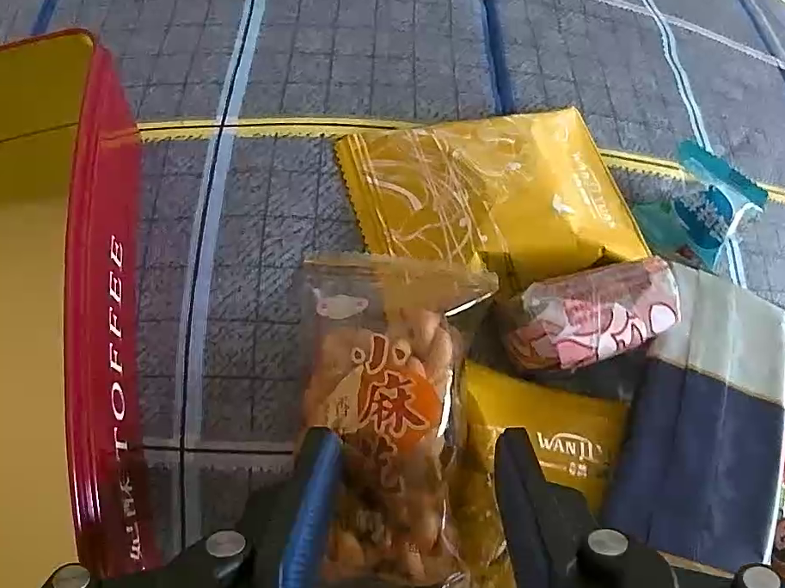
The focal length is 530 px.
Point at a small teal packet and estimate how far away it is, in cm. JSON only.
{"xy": [712, 205], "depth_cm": 16.9}
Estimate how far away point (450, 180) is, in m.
0.162
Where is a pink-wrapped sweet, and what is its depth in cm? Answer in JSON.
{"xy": [587, 321], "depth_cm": 13.7}
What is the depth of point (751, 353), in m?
0.147
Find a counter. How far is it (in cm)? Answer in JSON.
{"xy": [389, 8], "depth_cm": 20.2}
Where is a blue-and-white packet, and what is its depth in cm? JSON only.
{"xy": [708, 420], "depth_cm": 13.2}
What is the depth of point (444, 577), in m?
0.120
